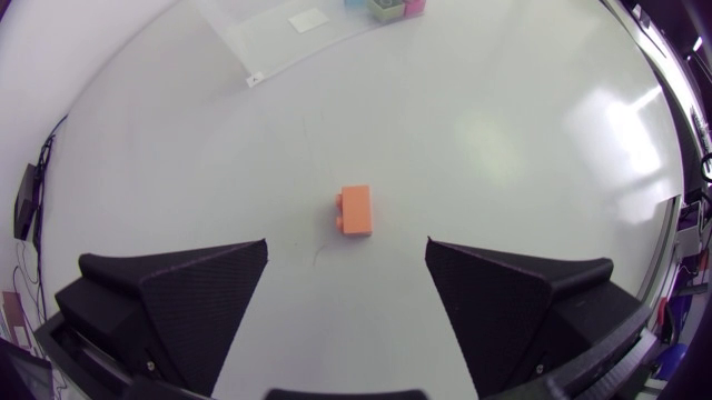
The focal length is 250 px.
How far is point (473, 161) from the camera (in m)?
0.198
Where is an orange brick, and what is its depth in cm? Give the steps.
Pixel: (356, 210)
Opposite edges: (354, 186), (354, 235)
Span in the image = 235 - 186 = 49 px
Actual span ≈ 3.3 cm
Depth = focal length · actual span / span in the image = 250 · 3.3 / 49 = 16.8 cm
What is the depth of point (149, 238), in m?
0.203
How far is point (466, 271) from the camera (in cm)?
7.3
